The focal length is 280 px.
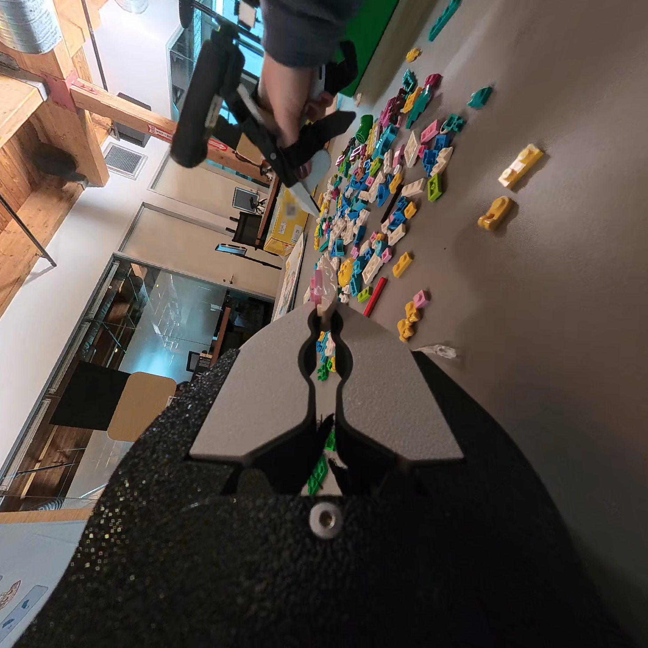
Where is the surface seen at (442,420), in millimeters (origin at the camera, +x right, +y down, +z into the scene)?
(30, 25, 72)

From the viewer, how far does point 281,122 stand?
0.908 ft

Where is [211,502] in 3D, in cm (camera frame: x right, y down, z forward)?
(-2.1, 3.3, 5.2)

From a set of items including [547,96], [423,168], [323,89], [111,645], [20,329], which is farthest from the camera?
[20,329]

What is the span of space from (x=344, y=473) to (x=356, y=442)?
14.1cm

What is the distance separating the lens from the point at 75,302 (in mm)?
3367

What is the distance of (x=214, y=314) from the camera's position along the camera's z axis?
4075 millimetres

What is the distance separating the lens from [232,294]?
4.306 meters

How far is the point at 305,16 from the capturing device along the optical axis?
218 mm

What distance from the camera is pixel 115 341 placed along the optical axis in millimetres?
3497

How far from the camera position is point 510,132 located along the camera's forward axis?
0.134 meters

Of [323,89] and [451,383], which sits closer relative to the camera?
[451,383]

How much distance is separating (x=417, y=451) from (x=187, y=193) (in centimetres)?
539.1

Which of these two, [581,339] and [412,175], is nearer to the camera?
[581,339]

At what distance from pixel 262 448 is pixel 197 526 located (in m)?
0.019

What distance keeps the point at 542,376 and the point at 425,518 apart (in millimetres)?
72

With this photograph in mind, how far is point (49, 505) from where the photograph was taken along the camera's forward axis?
9.653ft

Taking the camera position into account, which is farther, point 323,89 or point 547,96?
point 323,89

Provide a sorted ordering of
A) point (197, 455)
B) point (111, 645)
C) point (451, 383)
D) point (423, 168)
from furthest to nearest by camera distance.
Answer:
point (423, 168) > point (451, 383) > point (197, 455) > point (111, 645)

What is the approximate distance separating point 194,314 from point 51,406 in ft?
5.886

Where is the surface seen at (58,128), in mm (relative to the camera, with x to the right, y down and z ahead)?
(-3079, -2265, 3256)

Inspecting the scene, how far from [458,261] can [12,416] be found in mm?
4298

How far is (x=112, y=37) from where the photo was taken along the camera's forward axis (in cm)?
357.4
